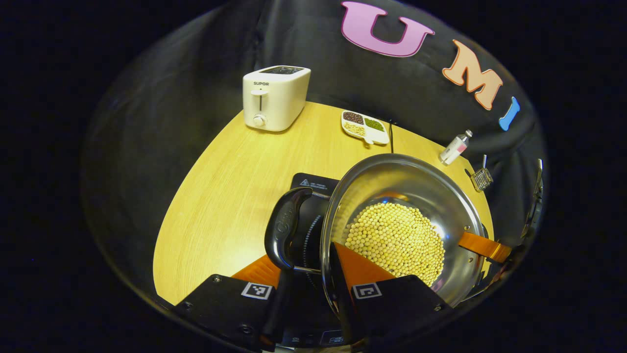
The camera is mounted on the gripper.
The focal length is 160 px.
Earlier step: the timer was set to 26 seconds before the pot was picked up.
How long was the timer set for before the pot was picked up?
26 seconds
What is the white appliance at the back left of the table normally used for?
It is a toaster, normally used for toasting slices of bread.
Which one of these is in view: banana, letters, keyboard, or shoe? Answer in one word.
Letters
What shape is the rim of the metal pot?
The rim of the metal pot is round.
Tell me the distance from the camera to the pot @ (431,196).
Roughly 20.4 cm
